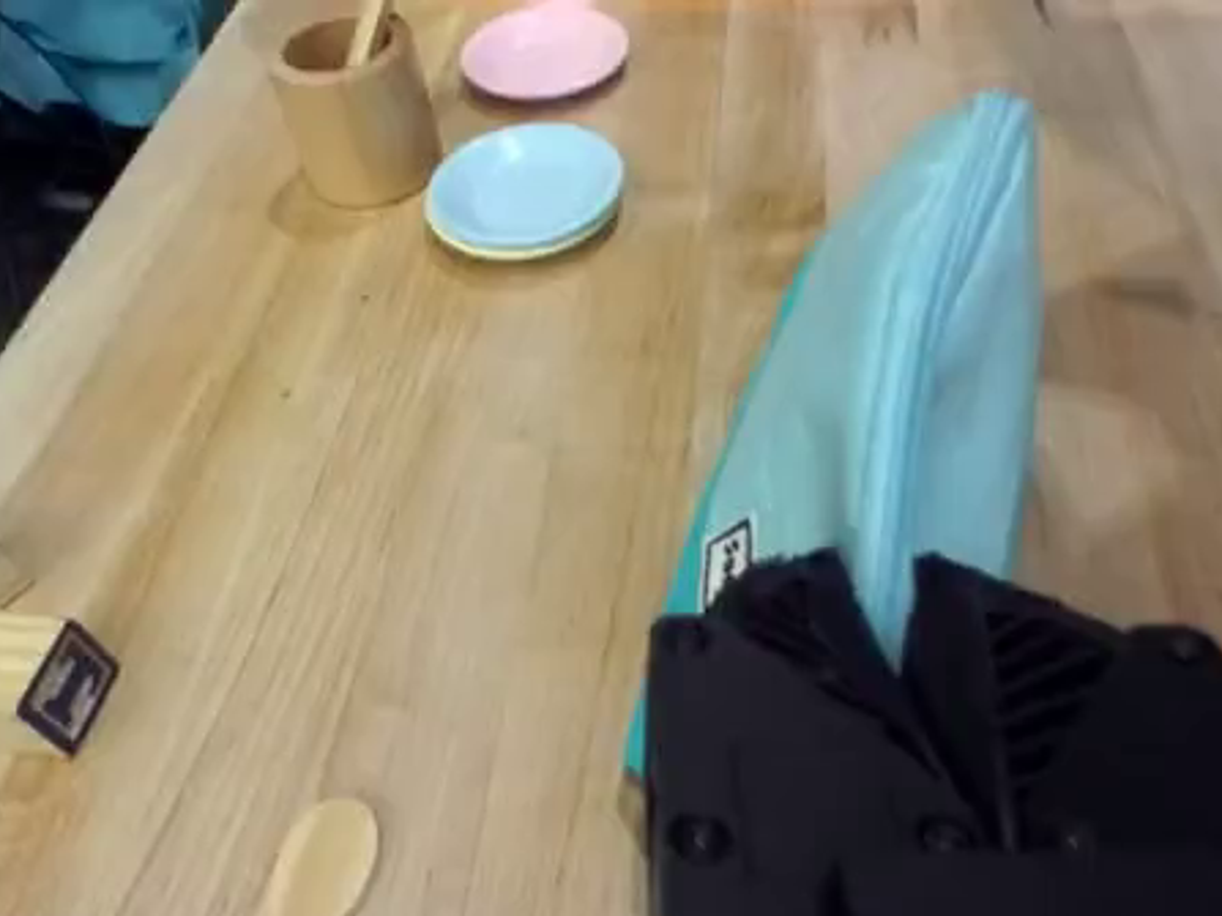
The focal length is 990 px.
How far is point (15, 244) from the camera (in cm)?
187.3
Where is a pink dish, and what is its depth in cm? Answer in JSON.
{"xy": [550, 45], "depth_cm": 47.8}
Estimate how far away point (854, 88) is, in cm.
44.7
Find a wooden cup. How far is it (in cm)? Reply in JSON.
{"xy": [356, 110], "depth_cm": 38.8}
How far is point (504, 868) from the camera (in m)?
0.248
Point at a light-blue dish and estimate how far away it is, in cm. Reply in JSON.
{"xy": [526, 181], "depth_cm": 40.8}
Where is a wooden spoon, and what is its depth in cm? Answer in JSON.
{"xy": [326, 857], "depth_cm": 25.0}
